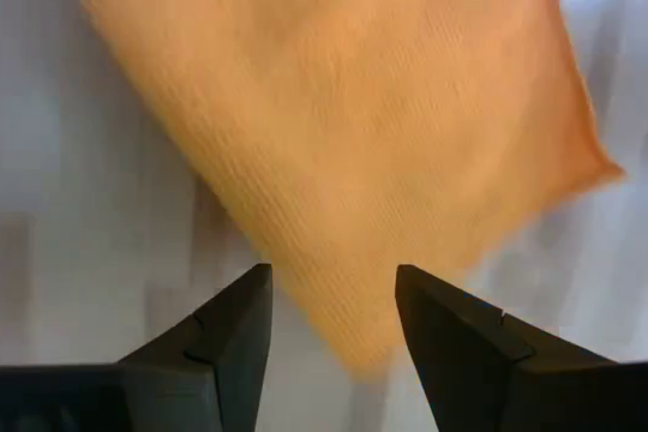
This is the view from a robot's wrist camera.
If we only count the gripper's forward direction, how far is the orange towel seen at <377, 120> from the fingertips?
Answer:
4.5 cm
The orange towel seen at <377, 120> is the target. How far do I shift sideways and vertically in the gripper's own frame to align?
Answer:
Right: 1.4 cm, up: 3.8 cm
